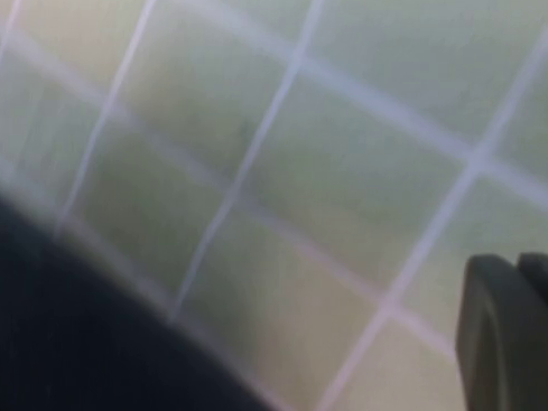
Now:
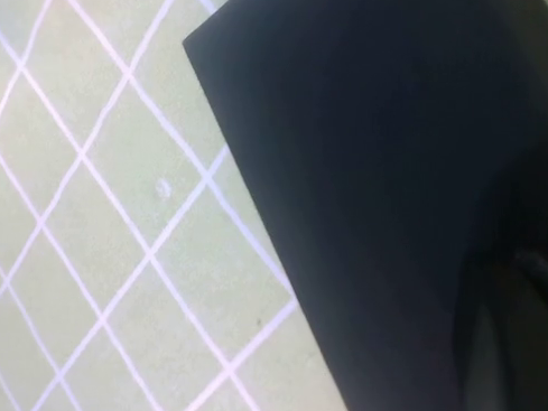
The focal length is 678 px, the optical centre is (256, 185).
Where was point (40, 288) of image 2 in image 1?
out of view
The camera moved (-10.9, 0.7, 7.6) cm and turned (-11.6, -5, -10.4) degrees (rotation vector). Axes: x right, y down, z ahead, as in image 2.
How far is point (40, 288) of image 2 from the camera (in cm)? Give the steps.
In image 1: out of view, so can't triangulate
Depth ≈ 29.4 cm
